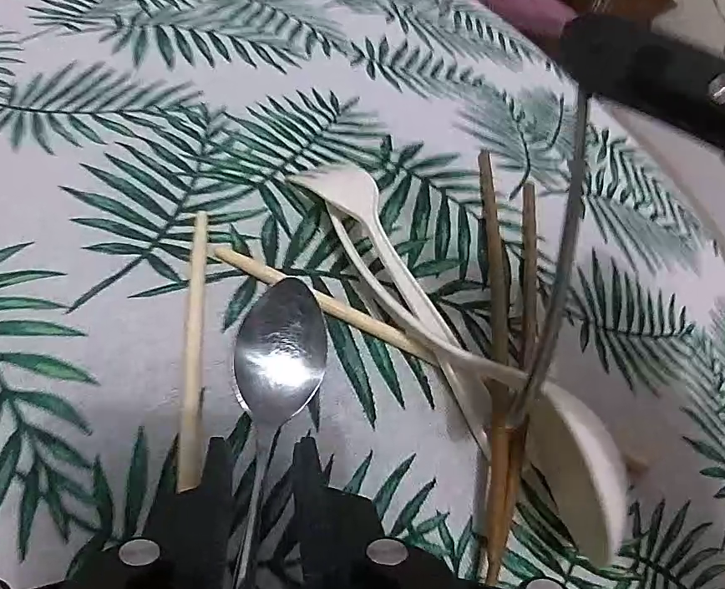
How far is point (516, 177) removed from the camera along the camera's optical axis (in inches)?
10.82

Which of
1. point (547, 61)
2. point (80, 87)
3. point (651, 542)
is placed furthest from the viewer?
point (547, 61)

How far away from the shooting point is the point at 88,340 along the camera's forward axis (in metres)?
0.145

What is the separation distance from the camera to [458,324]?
0.197 metres

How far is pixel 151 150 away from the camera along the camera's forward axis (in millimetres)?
203

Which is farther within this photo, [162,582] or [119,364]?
[119,364]

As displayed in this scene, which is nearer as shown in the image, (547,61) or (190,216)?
(190,216)

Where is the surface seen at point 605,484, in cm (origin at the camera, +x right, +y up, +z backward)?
(6.6, -4.7, -11.8)

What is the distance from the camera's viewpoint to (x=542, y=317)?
215mm

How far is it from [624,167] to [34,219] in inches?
14.75

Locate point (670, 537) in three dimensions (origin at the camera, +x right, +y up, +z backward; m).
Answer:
(0.137, -0.097, -0.173)

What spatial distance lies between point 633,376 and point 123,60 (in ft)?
1.000

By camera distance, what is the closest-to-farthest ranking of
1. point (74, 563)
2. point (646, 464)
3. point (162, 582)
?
1. point (162, 582)
2. point (74, 563)
3. point (646, 464)

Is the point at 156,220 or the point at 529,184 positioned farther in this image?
the point at 529,184

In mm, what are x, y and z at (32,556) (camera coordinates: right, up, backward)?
(-85, -70, -103)

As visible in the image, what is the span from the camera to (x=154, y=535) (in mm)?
77

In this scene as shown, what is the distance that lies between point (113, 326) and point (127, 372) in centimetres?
1.8

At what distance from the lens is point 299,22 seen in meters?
0.317

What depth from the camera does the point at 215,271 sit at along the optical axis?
17.6cm

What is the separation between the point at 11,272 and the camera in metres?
0.148

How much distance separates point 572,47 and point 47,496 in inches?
6.97

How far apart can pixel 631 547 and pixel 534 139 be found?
245mm

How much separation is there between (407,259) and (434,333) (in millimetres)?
37
